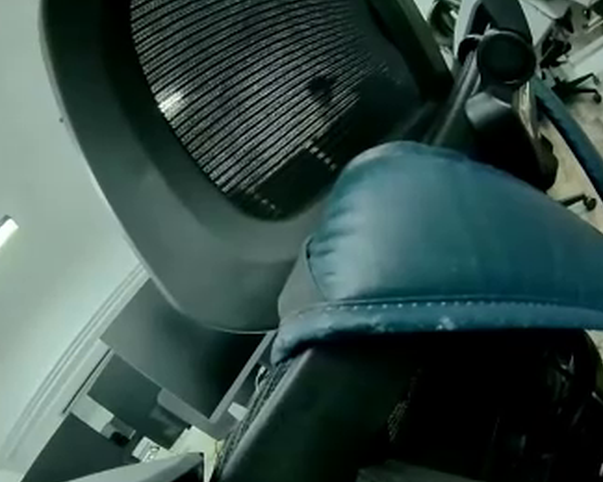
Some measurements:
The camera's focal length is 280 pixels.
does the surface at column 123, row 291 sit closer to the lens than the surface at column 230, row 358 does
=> nope
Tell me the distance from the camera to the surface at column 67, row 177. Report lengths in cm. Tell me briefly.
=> Somewhere near 252 cm.
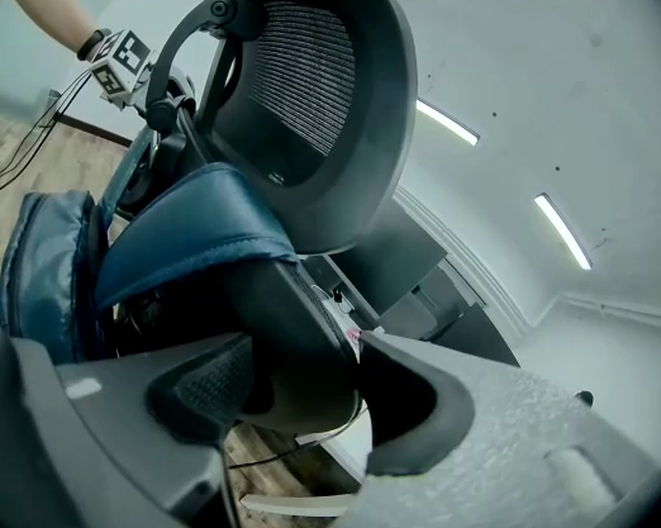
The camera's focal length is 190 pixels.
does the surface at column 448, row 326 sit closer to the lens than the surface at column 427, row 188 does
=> yep
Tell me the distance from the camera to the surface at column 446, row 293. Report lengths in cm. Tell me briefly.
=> Somewhere near 91 cm.
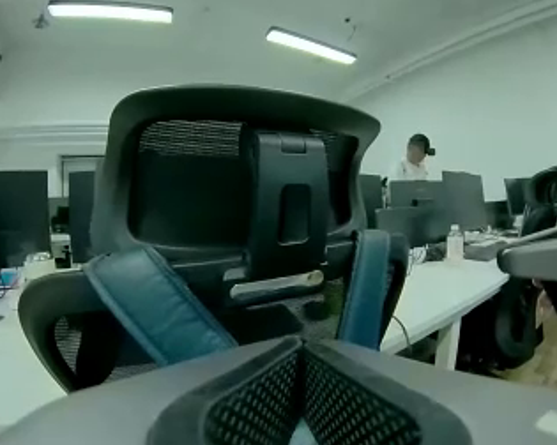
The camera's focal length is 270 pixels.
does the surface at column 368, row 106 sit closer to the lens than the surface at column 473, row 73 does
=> nope
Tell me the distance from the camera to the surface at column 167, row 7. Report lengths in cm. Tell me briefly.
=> Somewhere near 187 cm.
